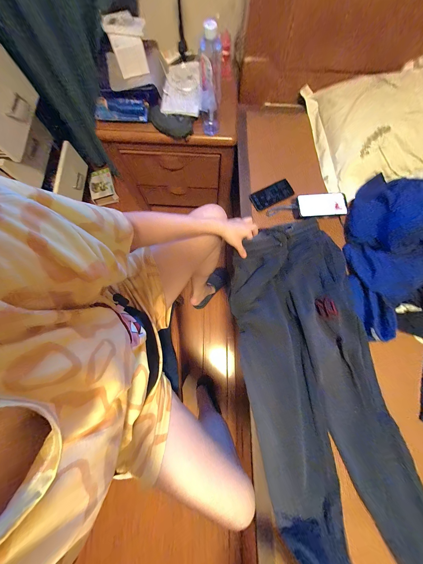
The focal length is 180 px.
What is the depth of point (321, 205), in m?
0.595
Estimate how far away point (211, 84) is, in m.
0.516
